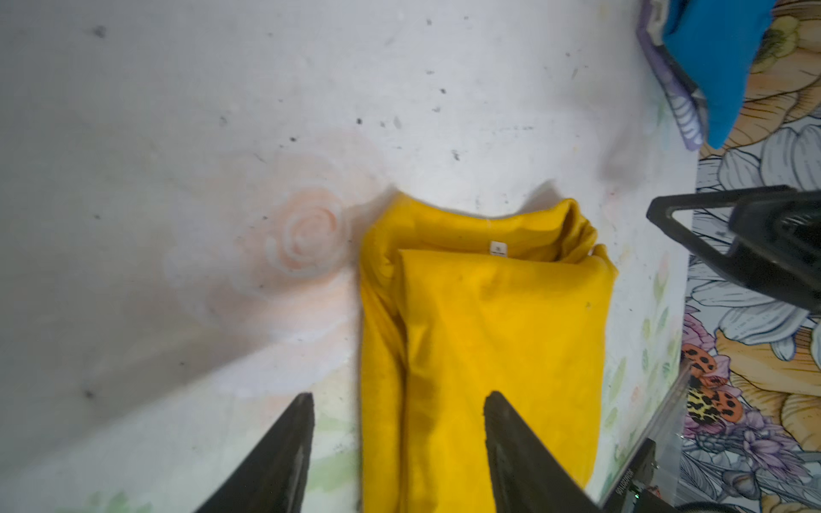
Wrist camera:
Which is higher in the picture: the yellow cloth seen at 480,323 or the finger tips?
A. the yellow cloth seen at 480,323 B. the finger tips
A. the yellow cloth seen at 480,323
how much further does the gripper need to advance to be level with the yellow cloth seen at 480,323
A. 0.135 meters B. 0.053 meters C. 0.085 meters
B. 0.053 meters
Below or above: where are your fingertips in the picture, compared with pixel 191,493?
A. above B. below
A. above
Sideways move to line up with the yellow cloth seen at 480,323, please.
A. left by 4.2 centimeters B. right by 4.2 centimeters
B. right by 4.2 centimeters
